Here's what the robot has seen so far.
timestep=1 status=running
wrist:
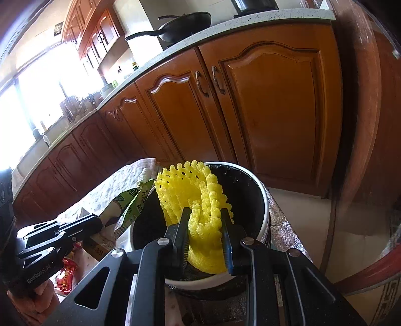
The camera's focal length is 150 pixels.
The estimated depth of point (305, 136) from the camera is 42 cm.
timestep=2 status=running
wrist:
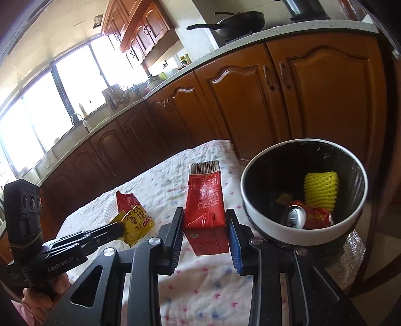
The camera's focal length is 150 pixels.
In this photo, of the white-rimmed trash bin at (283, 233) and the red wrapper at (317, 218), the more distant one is the red wrapper.
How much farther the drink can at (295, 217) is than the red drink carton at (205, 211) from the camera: 6 cm.
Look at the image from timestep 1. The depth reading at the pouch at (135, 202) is 19 cm.
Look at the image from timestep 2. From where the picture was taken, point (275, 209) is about 23 cm away.
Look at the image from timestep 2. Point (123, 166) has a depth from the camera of 136 cm.
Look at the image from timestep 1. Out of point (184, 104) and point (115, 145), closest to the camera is point (184, 104).
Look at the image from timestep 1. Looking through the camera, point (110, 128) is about 124 cm away.
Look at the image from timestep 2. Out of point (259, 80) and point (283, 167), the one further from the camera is point (259, 80).
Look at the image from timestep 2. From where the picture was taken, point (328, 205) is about 18 cm away.
